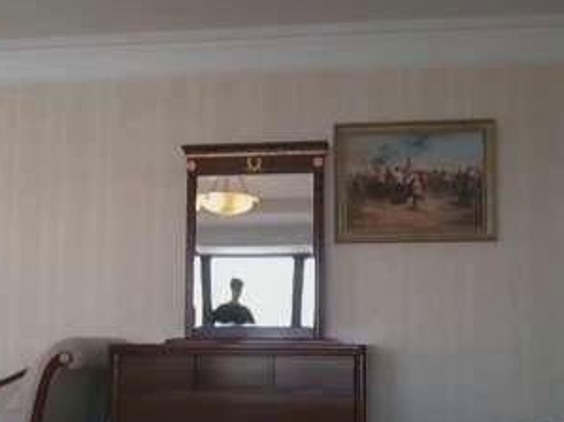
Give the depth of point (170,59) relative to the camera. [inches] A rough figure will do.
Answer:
158 in
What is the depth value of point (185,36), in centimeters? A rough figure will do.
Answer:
402 cm
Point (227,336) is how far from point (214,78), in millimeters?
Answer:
1338 mm
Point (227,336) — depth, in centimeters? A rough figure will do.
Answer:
369 cm
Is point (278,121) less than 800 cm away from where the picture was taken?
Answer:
Yep
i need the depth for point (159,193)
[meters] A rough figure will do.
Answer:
3.91 m
